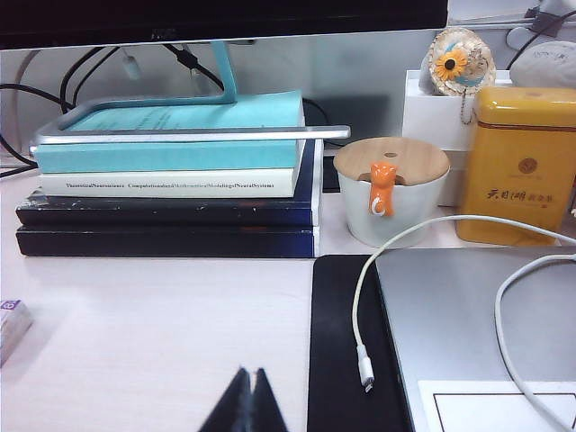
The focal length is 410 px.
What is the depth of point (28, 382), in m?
0.276
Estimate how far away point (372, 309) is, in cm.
31.2
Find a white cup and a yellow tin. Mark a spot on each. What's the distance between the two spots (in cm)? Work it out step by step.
White cup: at (391, 191), depth ~ 33.7 cm
Yellow tin: at (524, 162), depth ~ 34.6 cm
Difference across the image ~ 11.7 cm
Depth difference = 34.6 - 33.7 = 0.9 cm
Distance = sqrt(difference across the image**2 + depth difference**2) = sqrt(11.7**2 + 0.9**2) = 11.7 cm
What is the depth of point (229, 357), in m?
0.288
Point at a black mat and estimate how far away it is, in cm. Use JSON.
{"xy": [346, 351], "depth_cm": 28.3}
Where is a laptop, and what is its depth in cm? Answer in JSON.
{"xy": [477, 333], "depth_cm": 26.6}
